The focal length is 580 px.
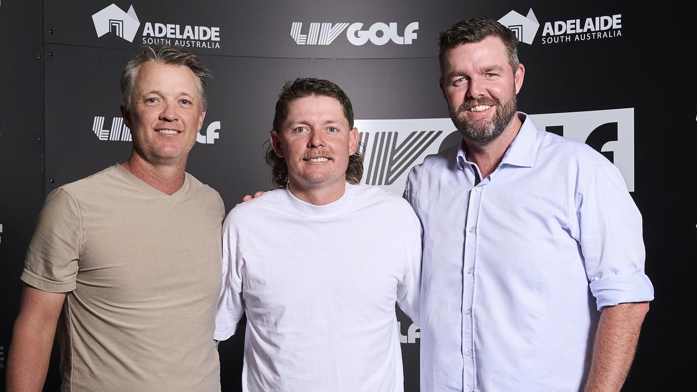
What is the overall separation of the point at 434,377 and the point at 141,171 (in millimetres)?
1010

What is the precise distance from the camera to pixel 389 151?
10.0 feet

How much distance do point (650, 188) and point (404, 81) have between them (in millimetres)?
1304

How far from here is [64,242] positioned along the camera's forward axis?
1417 mm

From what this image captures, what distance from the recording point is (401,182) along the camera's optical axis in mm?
3086

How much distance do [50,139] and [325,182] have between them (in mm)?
1740

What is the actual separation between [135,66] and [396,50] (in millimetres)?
1696

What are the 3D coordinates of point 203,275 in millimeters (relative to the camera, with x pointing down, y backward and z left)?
(218, -1591, 397)

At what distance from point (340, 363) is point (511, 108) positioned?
85 cm

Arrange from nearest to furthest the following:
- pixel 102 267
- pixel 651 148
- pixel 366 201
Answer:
pixel 102 267 → pixel 366 201 → pixel 651 148

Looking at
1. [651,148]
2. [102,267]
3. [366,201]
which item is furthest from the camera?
[651,148]

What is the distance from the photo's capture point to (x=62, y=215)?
1.42m

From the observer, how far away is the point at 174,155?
5.20 feet

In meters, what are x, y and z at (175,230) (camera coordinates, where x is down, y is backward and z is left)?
(0.09, -1.57, 0.47)

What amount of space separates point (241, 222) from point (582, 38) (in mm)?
2065

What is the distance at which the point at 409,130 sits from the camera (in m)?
3.05

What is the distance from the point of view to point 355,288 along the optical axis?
160 cm

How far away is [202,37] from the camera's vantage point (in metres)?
2.94

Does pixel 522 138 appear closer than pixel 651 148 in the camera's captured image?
Yes

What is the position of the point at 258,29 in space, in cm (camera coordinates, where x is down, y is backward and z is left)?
(-86, -299, 47)

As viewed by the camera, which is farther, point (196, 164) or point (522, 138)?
point (196, 164)

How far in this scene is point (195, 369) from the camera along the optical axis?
1.53m

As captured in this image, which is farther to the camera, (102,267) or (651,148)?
(651,148)
